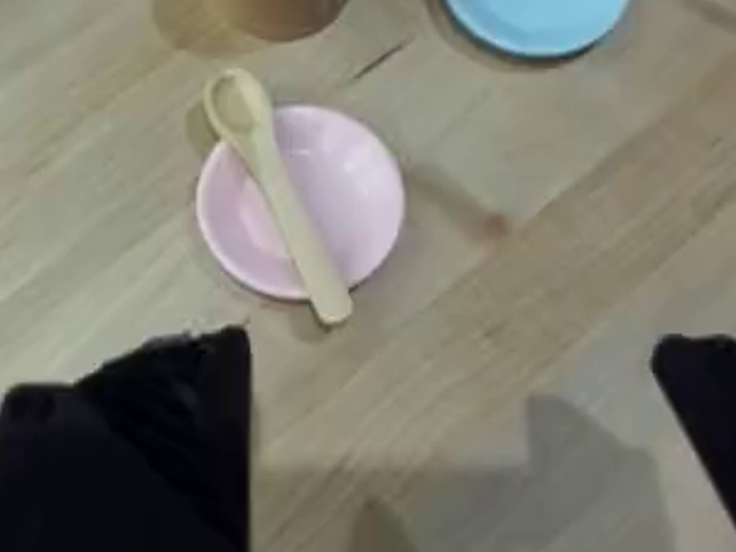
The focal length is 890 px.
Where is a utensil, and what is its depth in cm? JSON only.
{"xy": [280, 192], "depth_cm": 33.4}
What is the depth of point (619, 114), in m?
0.362
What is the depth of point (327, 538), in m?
0.313
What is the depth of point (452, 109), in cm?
36.4
